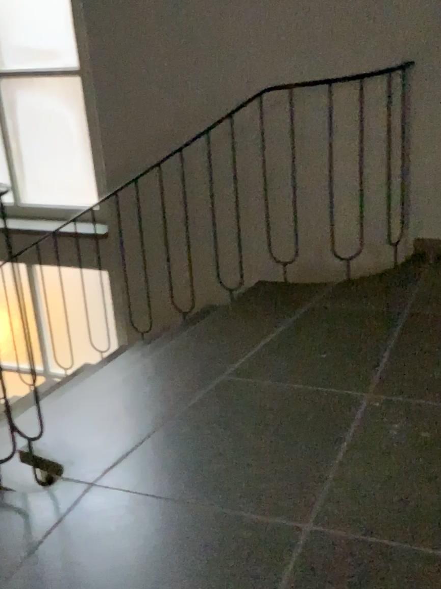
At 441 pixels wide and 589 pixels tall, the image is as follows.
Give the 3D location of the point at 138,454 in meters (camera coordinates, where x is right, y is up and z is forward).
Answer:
(-0.26, -0.51, 2.61)

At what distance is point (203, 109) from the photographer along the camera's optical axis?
4193mm

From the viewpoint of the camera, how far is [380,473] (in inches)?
94.0

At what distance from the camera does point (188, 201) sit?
4.40 metres

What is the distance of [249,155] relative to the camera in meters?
4.18

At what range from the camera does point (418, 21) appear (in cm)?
363

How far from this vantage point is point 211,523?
225 centimetres

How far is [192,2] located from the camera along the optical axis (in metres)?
4.00

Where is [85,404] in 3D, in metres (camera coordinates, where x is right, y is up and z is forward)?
(-0.50, -0.41, 3.03)

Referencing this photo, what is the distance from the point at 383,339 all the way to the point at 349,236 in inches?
40.2

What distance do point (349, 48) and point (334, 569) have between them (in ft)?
8.36

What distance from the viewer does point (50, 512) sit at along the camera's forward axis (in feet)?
7.74

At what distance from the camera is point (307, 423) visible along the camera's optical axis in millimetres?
2682

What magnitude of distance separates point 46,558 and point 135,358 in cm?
130

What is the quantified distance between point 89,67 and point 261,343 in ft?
6.48

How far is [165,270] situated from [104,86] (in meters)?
1.05

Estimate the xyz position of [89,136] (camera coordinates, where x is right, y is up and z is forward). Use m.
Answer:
(-0.74, 0.88, 4.53)

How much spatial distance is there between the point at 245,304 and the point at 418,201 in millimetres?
1008
